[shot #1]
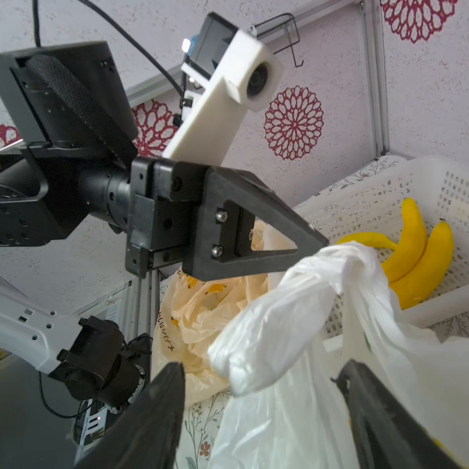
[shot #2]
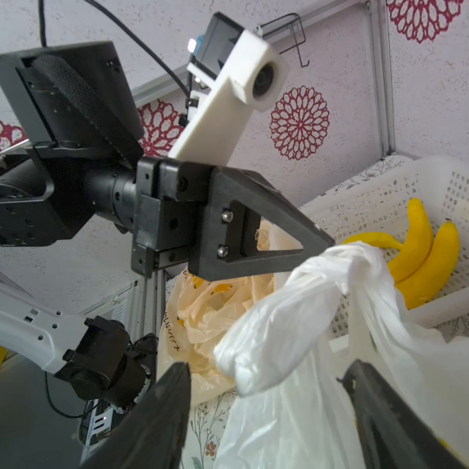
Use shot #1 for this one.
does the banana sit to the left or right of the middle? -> Right.
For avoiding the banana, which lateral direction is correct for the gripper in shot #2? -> Left.
